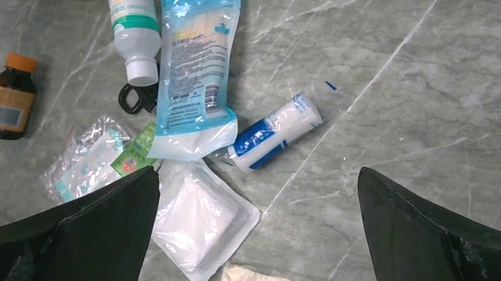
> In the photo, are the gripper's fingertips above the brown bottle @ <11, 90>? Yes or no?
No
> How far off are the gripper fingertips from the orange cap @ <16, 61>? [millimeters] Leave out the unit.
395
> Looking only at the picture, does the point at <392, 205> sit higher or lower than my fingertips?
Lower
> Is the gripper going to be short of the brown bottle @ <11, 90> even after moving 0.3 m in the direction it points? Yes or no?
No
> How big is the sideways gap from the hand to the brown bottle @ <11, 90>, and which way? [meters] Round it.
left by 0.29
